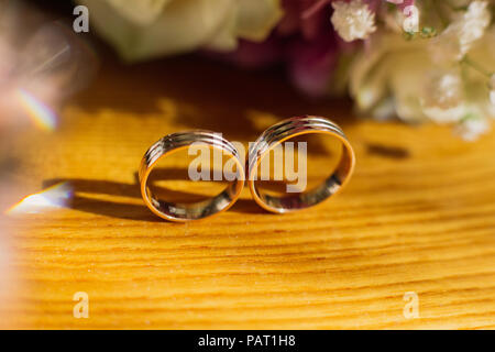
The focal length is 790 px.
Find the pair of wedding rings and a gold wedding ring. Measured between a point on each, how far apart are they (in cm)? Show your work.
Pair of wedding rings: at (246, 171), depth ≈ 15.0 cm
Gold wedding ring: at (284, 136), depth ≈ 14.6 cm
Gap in the image plane ≈ 0.9 cm
Depth gap = 15.0 - 14.6 = 0.4 cm
Straight-line distance = √(gap in the image plane² + depth gap²) = √(0.9² + 0.4²) = 1.0 cm
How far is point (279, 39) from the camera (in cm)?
18.0
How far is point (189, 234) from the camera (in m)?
0.15
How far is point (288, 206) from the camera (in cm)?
15.7
